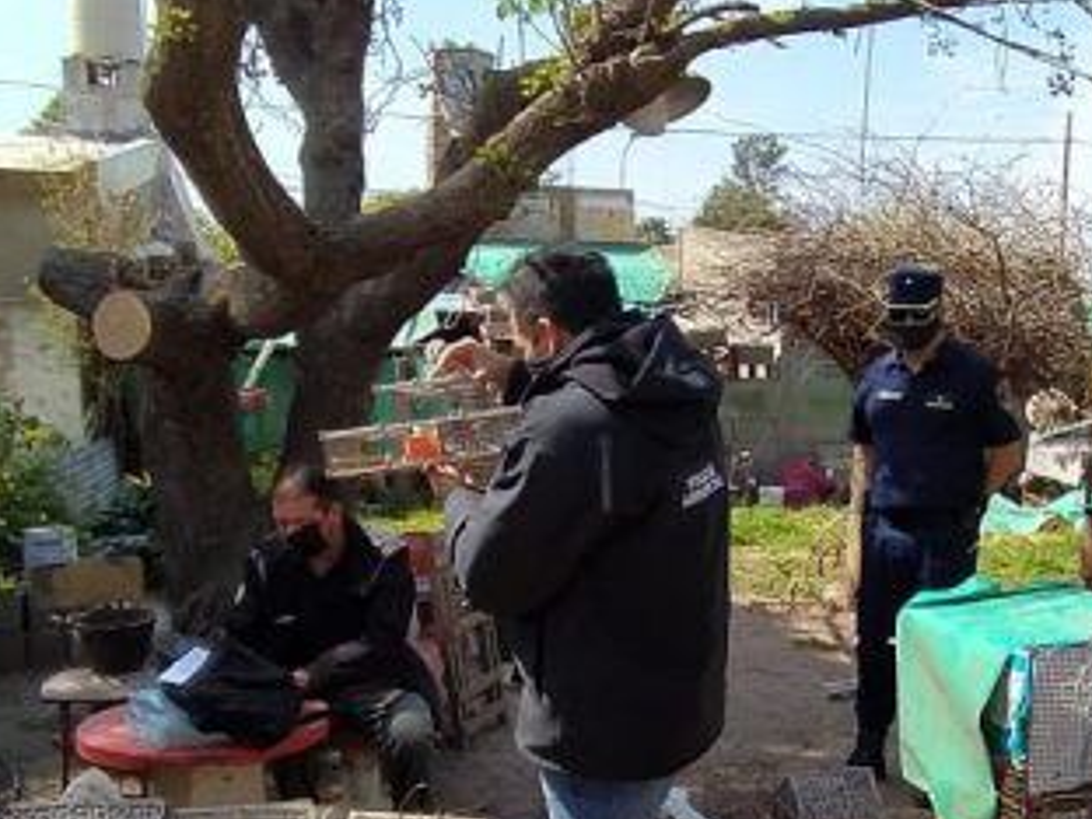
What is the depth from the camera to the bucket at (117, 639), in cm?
464.8
